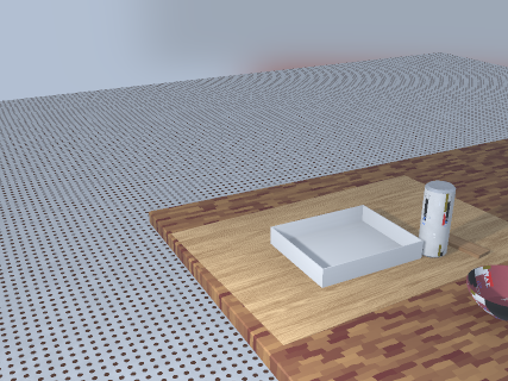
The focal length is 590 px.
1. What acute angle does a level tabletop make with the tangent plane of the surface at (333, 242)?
0°
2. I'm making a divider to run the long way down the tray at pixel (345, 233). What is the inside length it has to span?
21 centimeters
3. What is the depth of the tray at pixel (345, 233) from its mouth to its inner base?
3 centimeters
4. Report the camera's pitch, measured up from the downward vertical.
67°
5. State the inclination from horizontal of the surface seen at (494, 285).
47°
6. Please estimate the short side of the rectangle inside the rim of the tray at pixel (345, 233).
18 centimeters
